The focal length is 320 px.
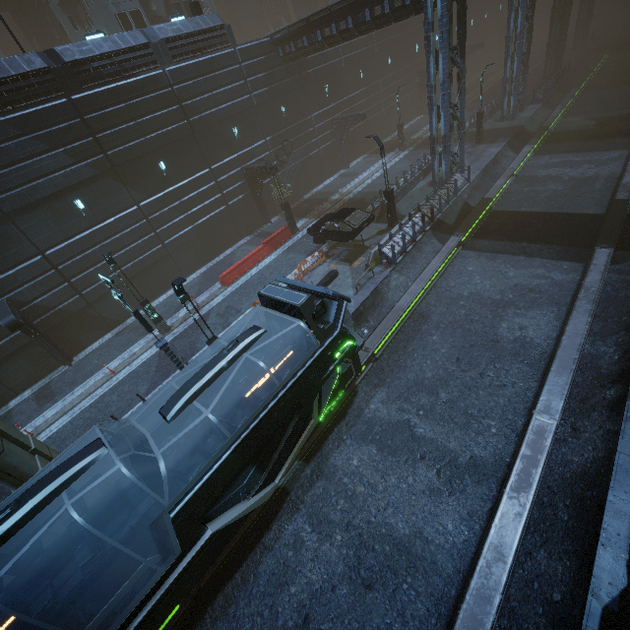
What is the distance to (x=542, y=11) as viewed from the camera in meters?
57.6

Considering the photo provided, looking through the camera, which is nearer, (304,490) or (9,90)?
(304,490)

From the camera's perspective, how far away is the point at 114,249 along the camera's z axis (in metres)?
20.1

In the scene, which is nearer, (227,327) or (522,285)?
(522,285)

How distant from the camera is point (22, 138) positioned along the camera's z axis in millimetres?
15938

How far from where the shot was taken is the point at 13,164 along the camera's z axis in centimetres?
1605

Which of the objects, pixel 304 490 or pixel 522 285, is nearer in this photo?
pixel 304 490

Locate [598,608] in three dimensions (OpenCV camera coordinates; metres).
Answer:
(5.79, 5.99, 6.43)

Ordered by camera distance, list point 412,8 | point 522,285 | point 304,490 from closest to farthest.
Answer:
point 304,490, point 522,285, point 412,8

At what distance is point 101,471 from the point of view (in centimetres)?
1244

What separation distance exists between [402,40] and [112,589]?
49572 millimetres

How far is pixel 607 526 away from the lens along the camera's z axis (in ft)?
24.0

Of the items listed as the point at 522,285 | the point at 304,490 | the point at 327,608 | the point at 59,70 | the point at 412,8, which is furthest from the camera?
the point at 412,8

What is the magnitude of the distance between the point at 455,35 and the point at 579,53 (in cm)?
1702

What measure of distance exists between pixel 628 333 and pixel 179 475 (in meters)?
15.2

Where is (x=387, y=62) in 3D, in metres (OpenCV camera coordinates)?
(8.10, -28.26, 35.25)

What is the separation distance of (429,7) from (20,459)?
26.6m

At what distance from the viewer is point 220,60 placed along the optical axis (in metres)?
22.0

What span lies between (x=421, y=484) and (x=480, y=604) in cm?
311

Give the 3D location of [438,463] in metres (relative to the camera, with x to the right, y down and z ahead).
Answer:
(4.06, 4.87, 10.35)

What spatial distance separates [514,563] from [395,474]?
3.58 metres

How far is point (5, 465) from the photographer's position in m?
7.95

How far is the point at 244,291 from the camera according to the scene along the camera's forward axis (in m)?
20.1
